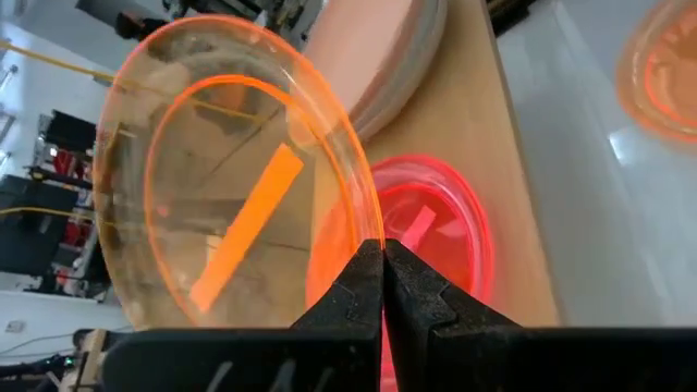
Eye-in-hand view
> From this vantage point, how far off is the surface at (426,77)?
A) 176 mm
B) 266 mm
B) 266 mm
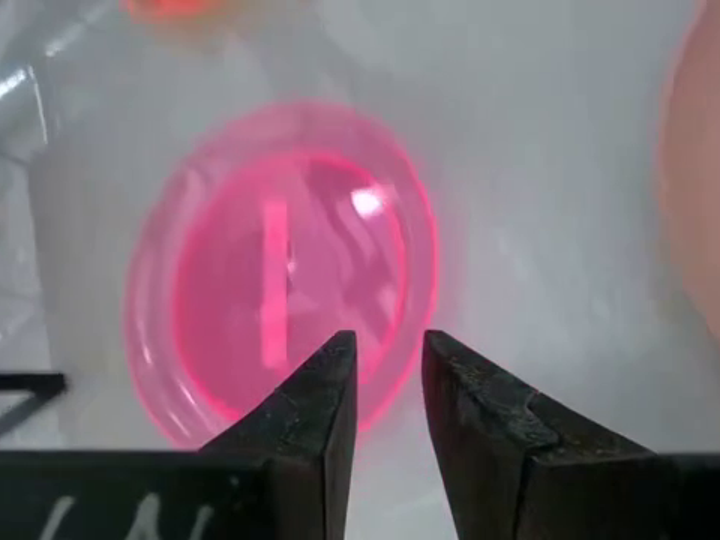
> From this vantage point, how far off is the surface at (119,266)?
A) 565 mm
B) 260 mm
B) 260 mm
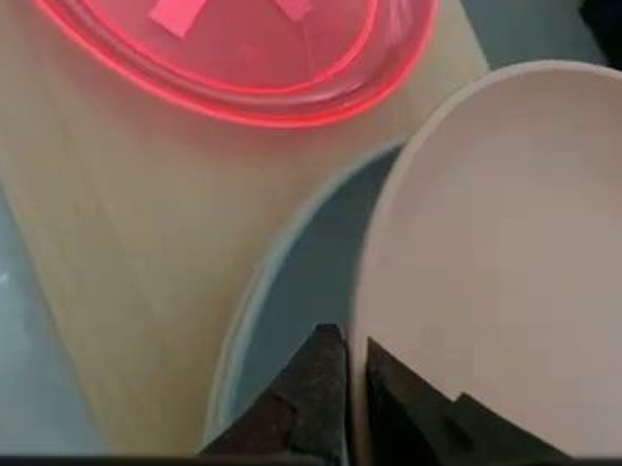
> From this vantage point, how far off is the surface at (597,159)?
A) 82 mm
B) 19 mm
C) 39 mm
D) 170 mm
D) 170 mm
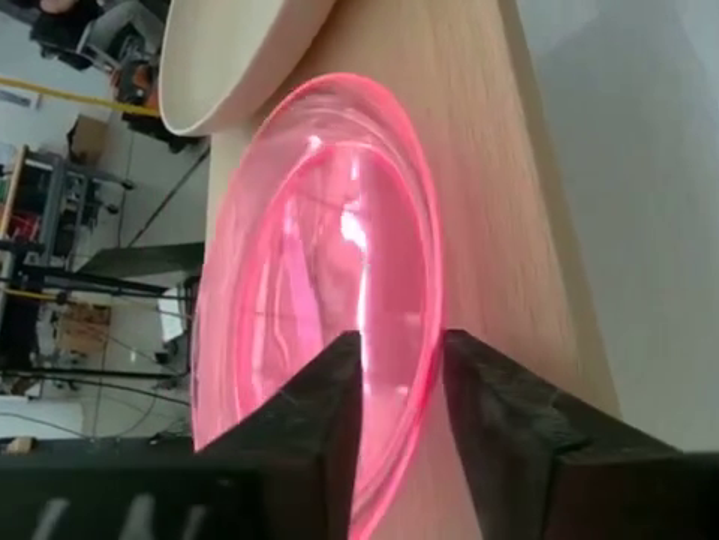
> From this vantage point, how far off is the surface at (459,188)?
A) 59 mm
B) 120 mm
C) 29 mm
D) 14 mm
B) 120 mm
